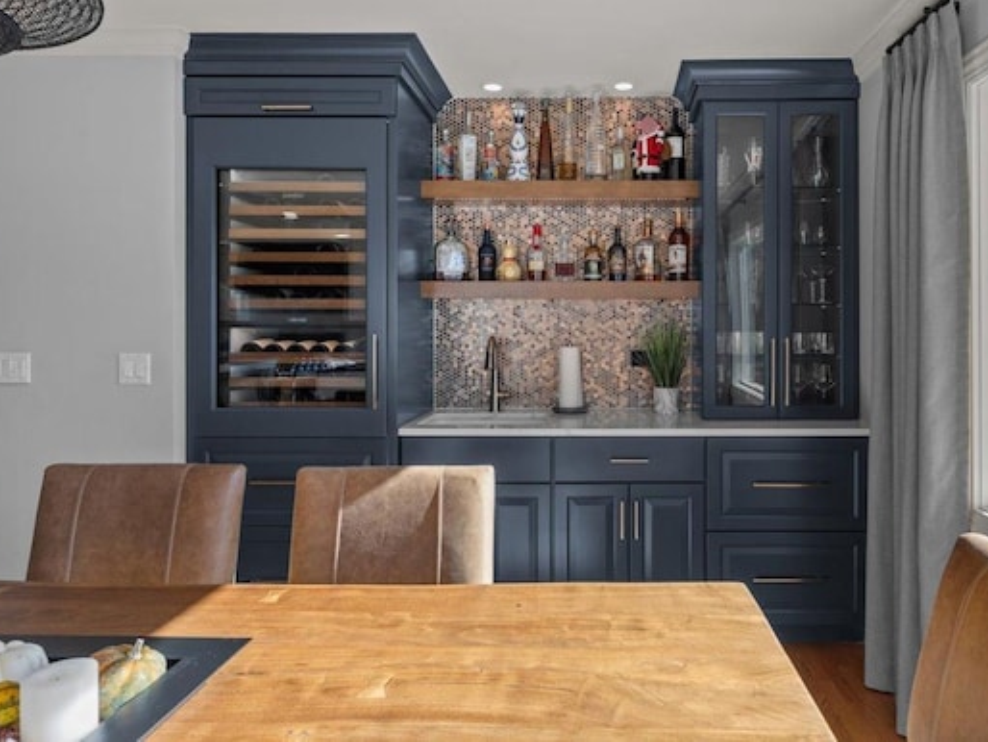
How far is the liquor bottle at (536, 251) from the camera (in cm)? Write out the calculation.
Endpoints: (536, 222), (536, 281)
Real span ≈ 27.9 cm
Apparent span = 281 − 222 = 59 px
Focal length ≈ 760 px
Distance = focal length × real span ÷ apparent span = 760 × 27.9 ÷ 59 = 359.4 cm
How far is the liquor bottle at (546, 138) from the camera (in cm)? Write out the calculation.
Endpoints: (545, 105), (545, 180)
Real span ≈ 35.4 cm
Apparent span = 180 − 105 = 75 px
Distance = focal length × real span ÷ apparent span = 760 × 35.4 ÷ 75 = 358.7 cm
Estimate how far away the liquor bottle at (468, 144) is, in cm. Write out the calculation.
Endpoints: (468, 108), (468, 181)
Real span ≈ 34.2 cm
Apparent span = 181 − 108 = 73 px
Distance = focal length × real span ÷ apparent span = 760 × 34.2 ÷ 73 = 356.1 cm
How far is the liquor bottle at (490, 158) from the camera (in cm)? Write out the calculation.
Endpoints: (491, 130), (490, 180)
Real span ≈ 23.4 cm
Apparent span = √((491 − 490)² + (180 − 130)²) = 50 px
Distance = focal length × real span ÷ apparent span = 760 × 23.4 ÷ 50 = 355.7 cm
